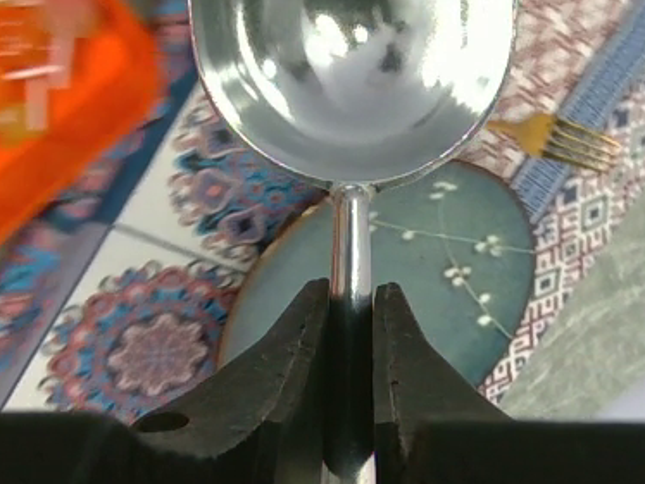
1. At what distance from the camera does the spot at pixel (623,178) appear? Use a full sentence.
The spot at pixel (623,178) lies at roughly 18.5 inches from the camera.
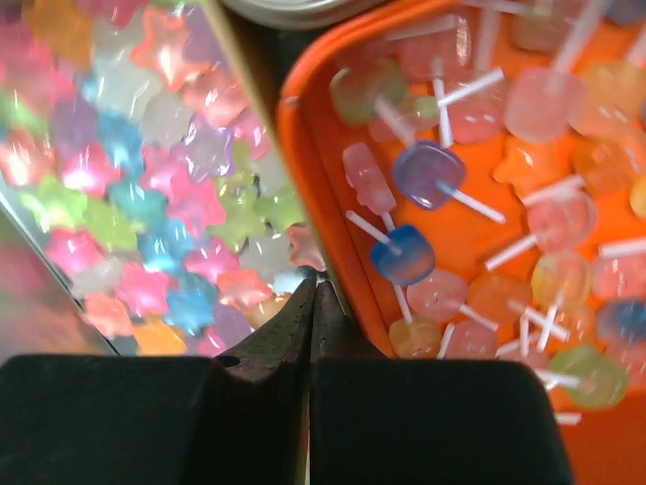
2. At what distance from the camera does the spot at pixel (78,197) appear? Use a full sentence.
The spot at pixel (78,197) lies at roughly 5.8 inches from the camera.
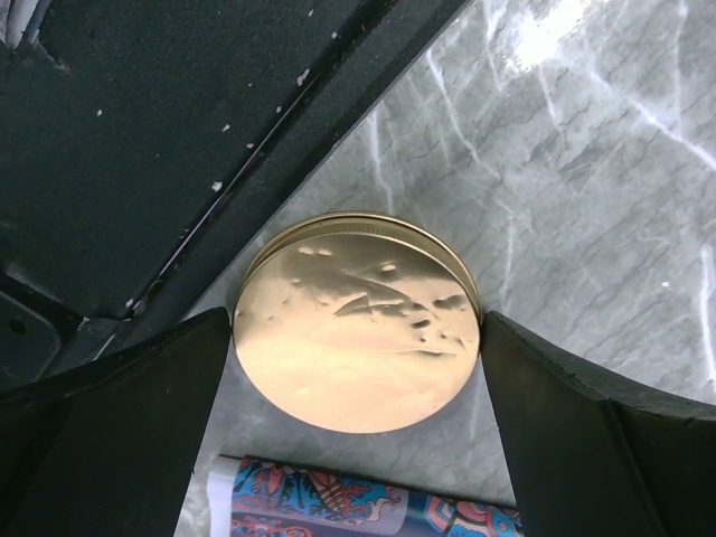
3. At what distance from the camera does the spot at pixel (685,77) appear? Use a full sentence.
The spot at pixel (685,77) lies at roughly 4.5 inches from the camera.
